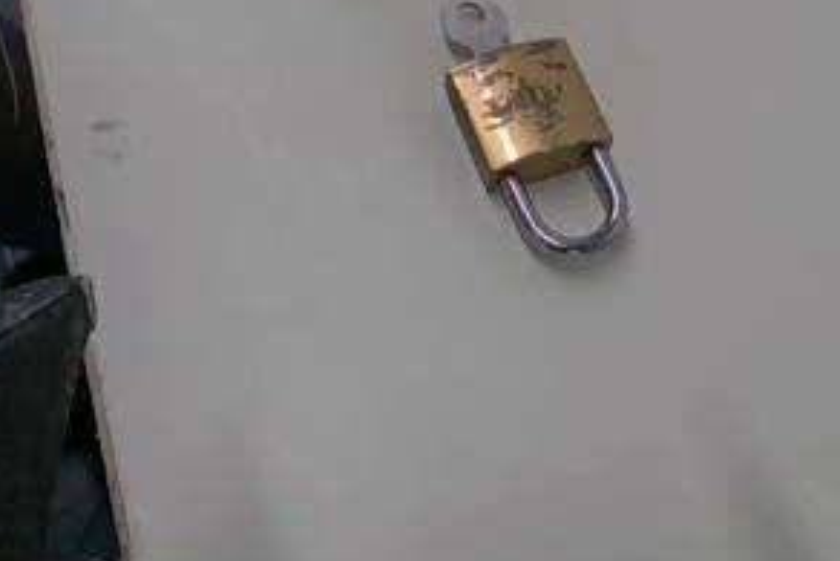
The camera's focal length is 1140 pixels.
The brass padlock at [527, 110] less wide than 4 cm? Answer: yes
